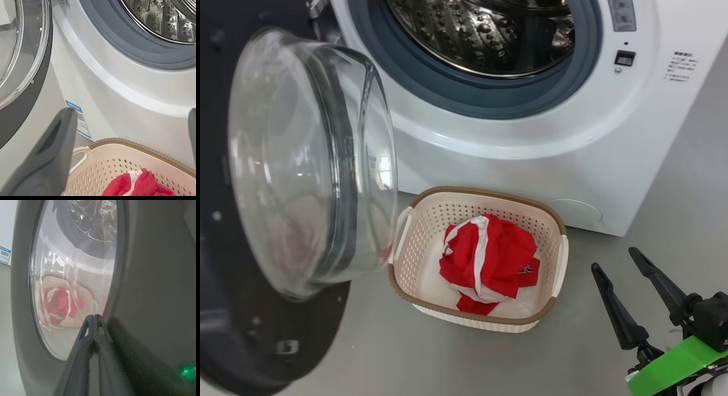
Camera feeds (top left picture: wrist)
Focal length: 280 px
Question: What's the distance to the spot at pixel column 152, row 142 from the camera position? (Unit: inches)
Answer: 21.9 inches

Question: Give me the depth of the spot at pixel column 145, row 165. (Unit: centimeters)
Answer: 56.3 centimeters

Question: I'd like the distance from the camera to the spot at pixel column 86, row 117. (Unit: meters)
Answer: 0.716 meters

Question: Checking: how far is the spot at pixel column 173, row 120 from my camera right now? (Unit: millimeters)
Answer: 476 millimeters

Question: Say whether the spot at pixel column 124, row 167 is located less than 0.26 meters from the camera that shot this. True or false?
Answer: False

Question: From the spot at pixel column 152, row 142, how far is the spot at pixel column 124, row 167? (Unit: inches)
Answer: 3.7 inches

